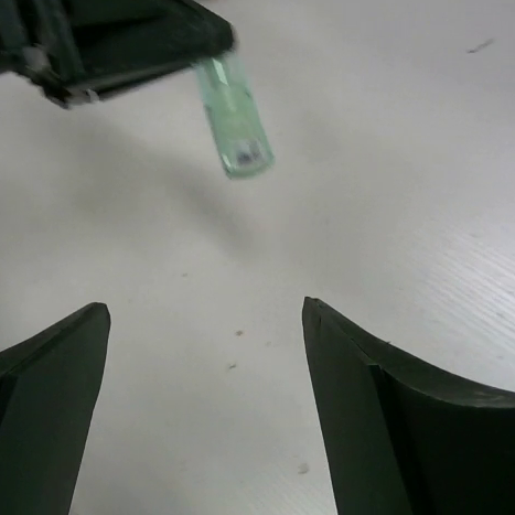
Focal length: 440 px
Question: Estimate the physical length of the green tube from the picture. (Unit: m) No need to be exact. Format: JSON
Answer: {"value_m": 0.06}

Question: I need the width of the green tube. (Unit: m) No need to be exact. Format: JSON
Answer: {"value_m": 0.03}

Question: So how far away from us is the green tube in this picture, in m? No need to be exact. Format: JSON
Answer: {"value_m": 0.23}

